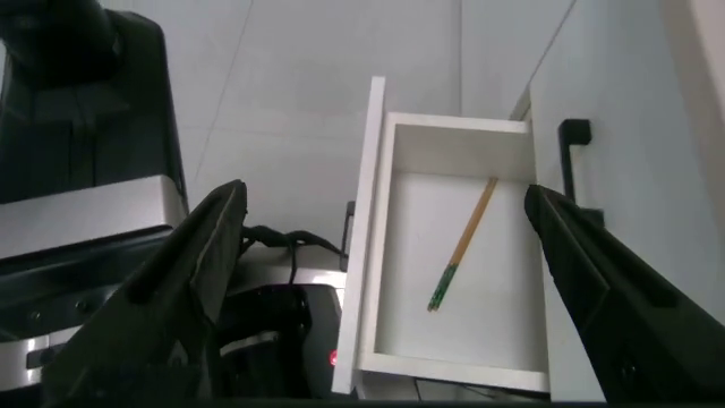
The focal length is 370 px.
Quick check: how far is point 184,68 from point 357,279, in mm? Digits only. 1209
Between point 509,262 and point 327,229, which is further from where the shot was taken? point 327,229
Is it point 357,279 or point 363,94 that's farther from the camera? point 363,94
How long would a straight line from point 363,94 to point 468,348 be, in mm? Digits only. 827
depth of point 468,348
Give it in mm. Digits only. 492
